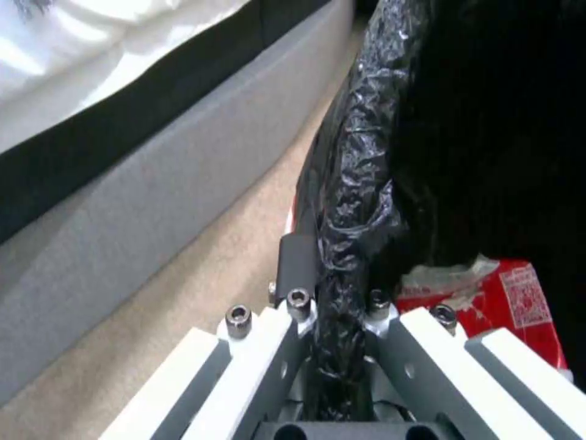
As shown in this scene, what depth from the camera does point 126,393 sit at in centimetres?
40.9

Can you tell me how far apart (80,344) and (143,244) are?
142 mm

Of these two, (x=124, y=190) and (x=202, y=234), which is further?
(x=202, y=234)

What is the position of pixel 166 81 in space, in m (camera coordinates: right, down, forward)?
(-0.179, -0.147, 0.414)

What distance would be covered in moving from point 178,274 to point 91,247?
0.143 metres

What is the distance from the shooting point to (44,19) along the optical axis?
234mm

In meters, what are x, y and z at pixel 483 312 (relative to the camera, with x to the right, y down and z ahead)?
(0.148, 0.053, 0.231)

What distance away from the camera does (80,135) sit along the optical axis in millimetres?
335

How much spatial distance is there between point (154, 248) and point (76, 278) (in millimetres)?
111

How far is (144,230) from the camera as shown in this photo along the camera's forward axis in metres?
0.464

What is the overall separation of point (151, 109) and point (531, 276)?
1.458 ft

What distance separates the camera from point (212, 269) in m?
0.530

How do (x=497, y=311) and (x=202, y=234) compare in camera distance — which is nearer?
(x=497, y=311)

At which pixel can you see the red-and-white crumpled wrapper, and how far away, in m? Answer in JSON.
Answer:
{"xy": [519, 305], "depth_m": 0.223}

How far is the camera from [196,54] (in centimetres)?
44.7

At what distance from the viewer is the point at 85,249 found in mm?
402

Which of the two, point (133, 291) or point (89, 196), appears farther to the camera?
point (133, 291)

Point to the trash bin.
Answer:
(360, 184)

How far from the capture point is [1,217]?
296 millimetres
